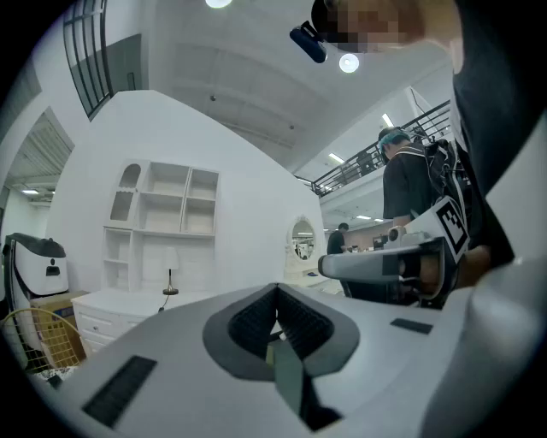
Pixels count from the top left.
Which is at a greater distance from the camera, the spot at pixel column 209, row 216 or the lamp at column 170, row 277?
the spot at pixel column 209, row 216
how far is it the spot at pixel column 209, row 216 to the spot at pixel column 308, row 222
4.4 feet
What's the range from the camera to the spot at pixel column 266, row 140?
15.7 feet
Work out how far the spot at pixel column 314, row 303 is from the camera's viewpoint.
0.2 feet
Looking at this photo, would you say the spot at pixel column 308, row 222 is nearer to the camera than the spot at pixel column 229, row 238? Reply YES or NO.
NO
Measure the straight-line distance from the spot at pixel column 223, row 109 to the lamp at column 170, row 277.
16.4 feet
